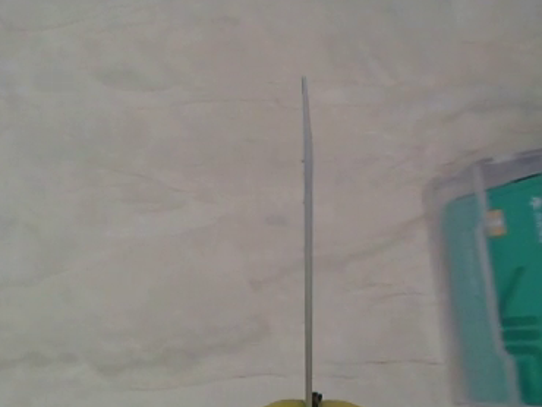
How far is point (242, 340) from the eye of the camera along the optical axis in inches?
11.06

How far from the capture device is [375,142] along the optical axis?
0.933ft

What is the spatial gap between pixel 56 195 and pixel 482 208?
21.8cm

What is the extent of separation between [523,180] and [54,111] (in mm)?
244

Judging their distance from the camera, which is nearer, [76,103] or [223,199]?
[223,199]

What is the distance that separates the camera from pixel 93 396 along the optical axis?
291 millimetres

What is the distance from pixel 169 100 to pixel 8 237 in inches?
4.49

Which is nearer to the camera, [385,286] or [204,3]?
[385,286]

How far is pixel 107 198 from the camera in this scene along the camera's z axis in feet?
1.011

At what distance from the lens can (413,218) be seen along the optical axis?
27.4 centimetres

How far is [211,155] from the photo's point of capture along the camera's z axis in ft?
0.986

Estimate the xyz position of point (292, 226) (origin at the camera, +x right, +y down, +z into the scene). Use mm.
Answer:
(11, 11, 286)

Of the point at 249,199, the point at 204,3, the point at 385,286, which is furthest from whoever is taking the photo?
the point at 204,3

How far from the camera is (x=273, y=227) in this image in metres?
0.287

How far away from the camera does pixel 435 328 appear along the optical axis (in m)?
0.263

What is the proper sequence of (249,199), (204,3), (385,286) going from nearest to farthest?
(385,286) → (249,199) → (204,3)

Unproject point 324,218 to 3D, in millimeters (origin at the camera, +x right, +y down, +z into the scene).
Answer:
(27, 8, 283)

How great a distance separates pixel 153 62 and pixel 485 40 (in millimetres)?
174

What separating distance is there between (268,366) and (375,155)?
115 mm

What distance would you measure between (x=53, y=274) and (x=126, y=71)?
11.6cm

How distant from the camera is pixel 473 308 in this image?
0.811ft

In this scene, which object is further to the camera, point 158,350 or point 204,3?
point 204,3

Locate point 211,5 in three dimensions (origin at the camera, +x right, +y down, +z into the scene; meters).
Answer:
(-0.032, -0.107, 0.315)
